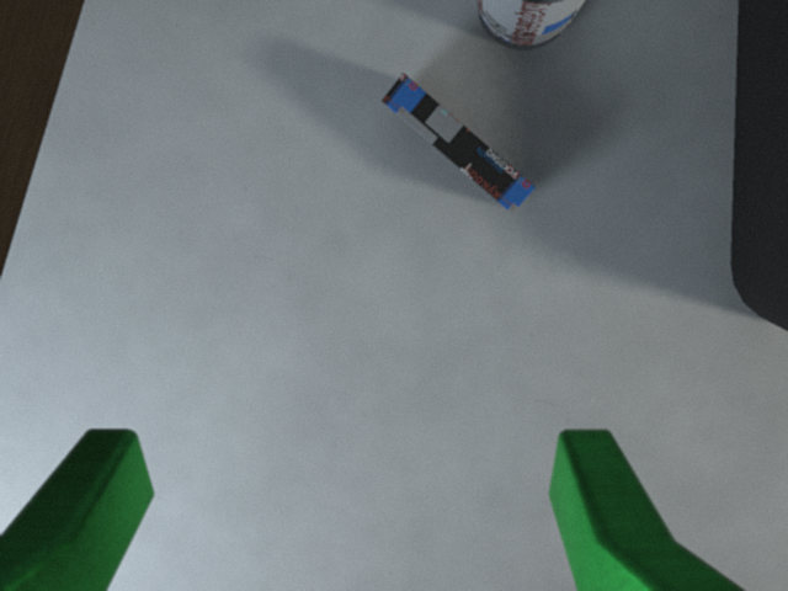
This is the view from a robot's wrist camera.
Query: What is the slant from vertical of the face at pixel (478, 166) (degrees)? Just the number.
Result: 90
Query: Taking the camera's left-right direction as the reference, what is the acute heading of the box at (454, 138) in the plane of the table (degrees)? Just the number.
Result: 40
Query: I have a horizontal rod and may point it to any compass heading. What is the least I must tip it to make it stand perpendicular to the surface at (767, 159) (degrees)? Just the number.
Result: 0
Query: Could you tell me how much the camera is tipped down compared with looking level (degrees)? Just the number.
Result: 75
